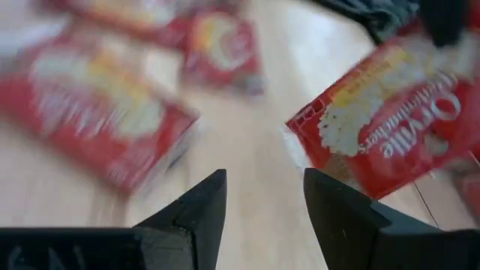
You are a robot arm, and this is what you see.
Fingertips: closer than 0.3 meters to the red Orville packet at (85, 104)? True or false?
True
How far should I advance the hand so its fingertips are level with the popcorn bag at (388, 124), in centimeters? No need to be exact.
About 7 centimeters.
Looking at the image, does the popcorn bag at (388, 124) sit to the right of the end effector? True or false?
True
